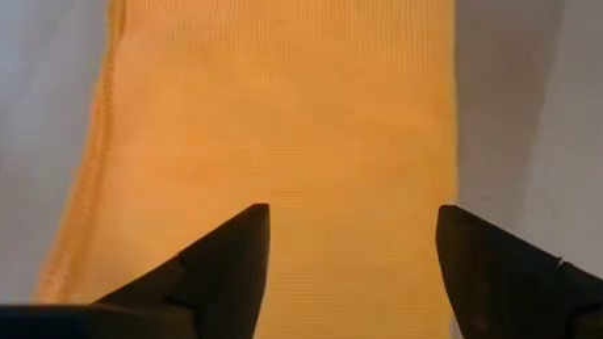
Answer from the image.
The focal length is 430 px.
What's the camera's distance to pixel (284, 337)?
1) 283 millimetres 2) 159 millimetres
2
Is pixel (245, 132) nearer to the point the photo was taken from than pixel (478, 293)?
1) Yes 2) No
2
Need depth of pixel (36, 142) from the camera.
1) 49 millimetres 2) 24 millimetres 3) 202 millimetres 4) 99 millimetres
3
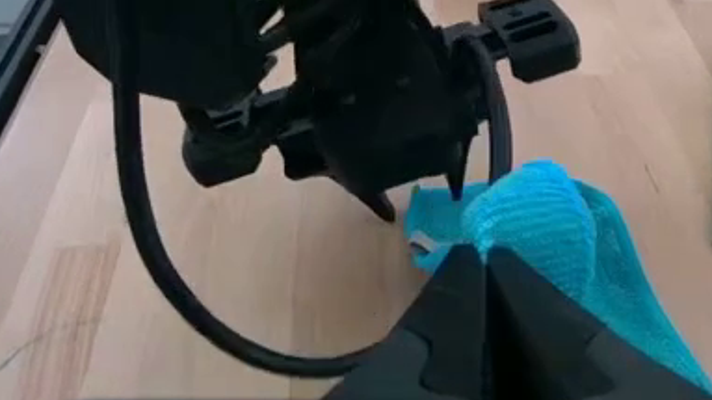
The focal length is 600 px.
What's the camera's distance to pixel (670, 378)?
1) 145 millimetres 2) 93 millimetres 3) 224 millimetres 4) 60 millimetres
4
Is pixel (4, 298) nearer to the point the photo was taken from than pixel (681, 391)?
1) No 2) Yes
1
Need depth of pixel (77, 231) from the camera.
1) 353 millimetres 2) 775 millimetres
1
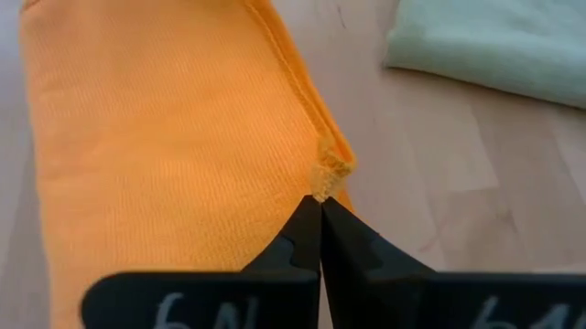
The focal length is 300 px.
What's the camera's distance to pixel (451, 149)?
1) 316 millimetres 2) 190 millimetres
2
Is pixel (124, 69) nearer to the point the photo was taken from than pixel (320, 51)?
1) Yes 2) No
1
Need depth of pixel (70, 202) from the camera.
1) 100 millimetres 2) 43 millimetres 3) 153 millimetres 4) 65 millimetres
3
